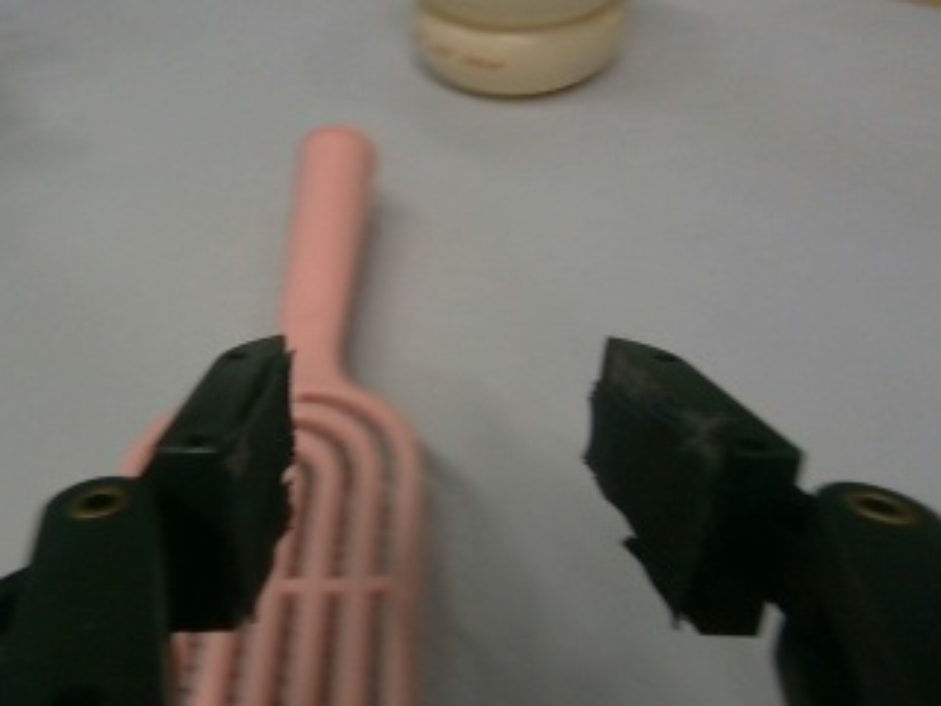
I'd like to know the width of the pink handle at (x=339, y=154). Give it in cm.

Approximately 2.3 centimeters

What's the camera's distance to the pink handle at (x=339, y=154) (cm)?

Approximately 22.5 centimeters

